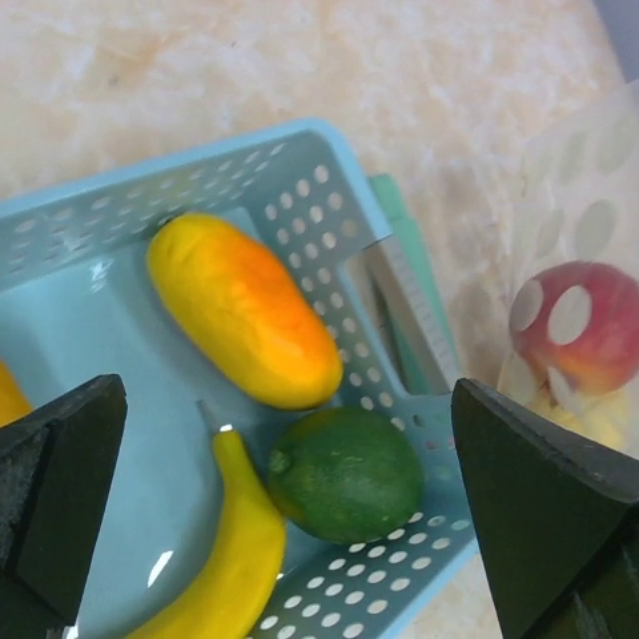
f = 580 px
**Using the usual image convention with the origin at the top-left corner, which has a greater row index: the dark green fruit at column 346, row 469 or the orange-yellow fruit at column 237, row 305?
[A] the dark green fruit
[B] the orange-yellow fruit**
[A] the dark green fruit

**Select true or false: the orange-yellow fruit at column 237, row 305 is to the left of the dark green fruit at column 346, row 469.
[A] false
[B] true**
[B] true

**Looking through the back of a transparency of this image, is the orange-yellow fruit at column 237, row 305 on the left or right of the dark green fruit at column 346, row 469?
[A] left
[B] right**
[B] right

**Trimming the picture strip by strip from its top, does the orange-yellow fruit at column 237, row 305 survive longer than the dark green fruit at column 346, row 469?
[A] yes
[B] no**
[B] no

